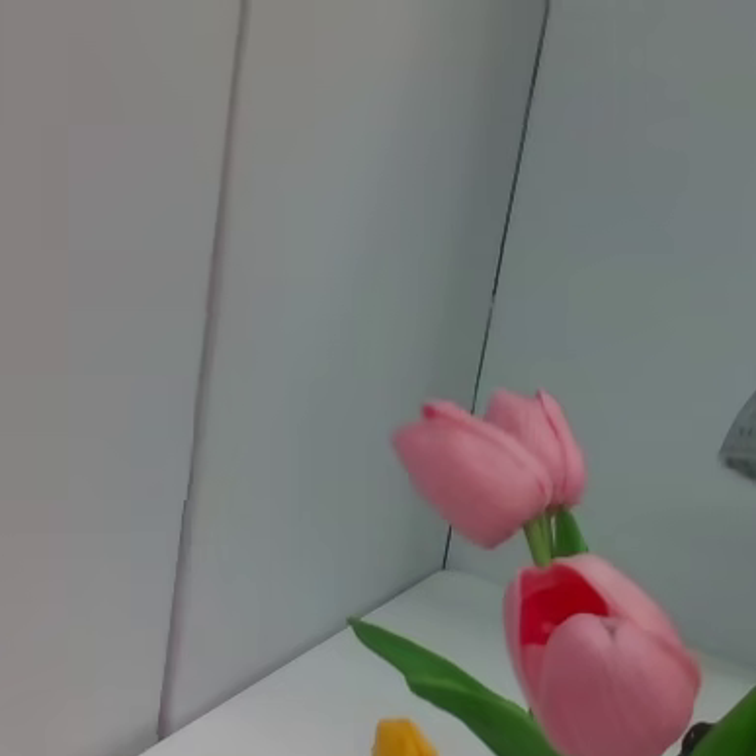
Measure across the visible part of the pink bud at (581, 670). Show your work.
True span ≈ 3.0 cm
Edge pixels: (530, 702), (666, 618)
Span in pixels = √((666 − 530)² + (702 − 618)²) = 160 px
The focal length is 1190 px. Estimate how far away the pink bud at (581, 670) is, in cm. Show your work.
Depth = focal length × true span / span in pixels = 1190 × 3.0 / 160 = 22.3 cm
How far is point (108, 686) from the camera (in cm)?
67.8
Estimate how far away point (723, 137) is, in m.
0.95
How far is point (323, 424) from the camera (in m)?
0.83
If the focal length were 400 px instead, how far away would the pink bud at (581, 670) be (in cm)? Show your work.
Depth = focal length × true span / span in pixels = 400 × 3.0 / 160 = 7.5 cm
